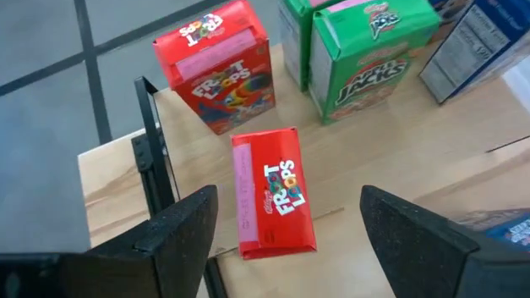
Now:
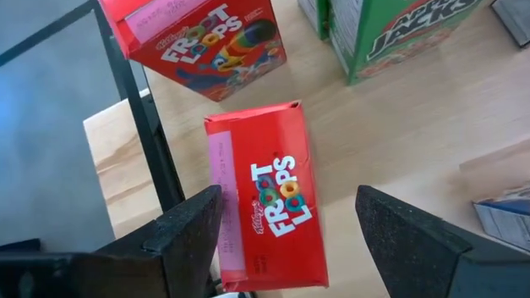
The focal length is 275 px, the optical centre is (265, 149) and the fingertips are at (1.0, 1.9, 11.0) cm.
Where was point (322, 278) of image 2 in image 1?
[313, 243]
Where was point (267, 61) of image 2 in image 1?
[261, 104]
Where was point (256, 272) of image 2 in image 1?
[266, 241]
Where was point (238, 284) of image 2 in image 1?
[252, 251]
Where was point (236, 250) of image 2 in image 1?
[251, 226]
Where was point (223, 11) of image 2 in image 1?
[240, 64]
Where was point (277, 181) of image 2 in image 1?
[282, 176]
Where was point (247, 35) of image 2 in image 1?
[251, 82]
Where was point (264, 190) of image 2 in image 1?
[273, 182]
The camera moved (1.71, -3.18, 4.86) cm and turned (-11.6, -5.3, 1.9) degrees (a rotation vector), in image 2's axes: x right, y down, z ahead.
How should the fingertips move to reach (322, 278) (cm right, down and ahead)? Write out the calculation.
In image 1: (313, 243)
Lens distortion: small
With the camera's turn undone = (313, 243) rotated by (11.6, 5.3, -1.9) degrees = (339, 183)
Shift in y = 183 - 278 = -95 px
Pixels from centre = 183 - 149 = 34 px
Depth = (focal length × move down - pixels from centre × move ahead) / shift = (275 × (-3.18) - 34 × 4.86) / (-95) = (-874.5 - 165.24) / (-95) = -1039.74 / (-95) = 10.9 cm
Right of the camera = (x - centre x) × depth / focal length = (322 - 265) × 10.9 / 275 = 2.3 cm
Down from the camera = (y - centre y) × depth / focal length = (278 - 149) × 10.9 / 275 = 5.1 cm
Offset = (right, down, depth) - fingertips = (2.3, 5.1, 10.9) - (1.0, 1.9, 11.0) = (1.3, 3.2, -0.1) cm
Between the fingers? no
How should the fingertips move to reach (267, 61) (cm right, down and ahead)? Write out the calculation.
In image 1: (261, 104)
Lens distortion: small
With the camera's turn undone = (261, 104) rotated by (11.6, 5.3, -1.9) degrees = (285, 44)
Shift in x = 285 - 267 = 18 px
Pixels from centre = 285 - 265 = 20 px
Depth = (focal length × move right - pixels from centre × move ahead) / shift = (275 × 1.71 - 20 × 4.86) / 18 = (470.25 - 97.2) / 18 = 373.05 / 18 = 20.7 cm
Right of the camera = (x - centre x) × depth / focal length = (267 - 265) × 20.7 / 275 = 0.2 cm
Down from the camera = (y - centre y) × depth / focal length = (61 - 149) × 20.7 / 275 = -6.6 cm
Offset = (right, down, depth) - fingertips = (0.2, -6.6, 20.7) - (1.0, 1.9, 11.0) = (-0.8, -8.5, 9.7) cm
Between the fingers? no
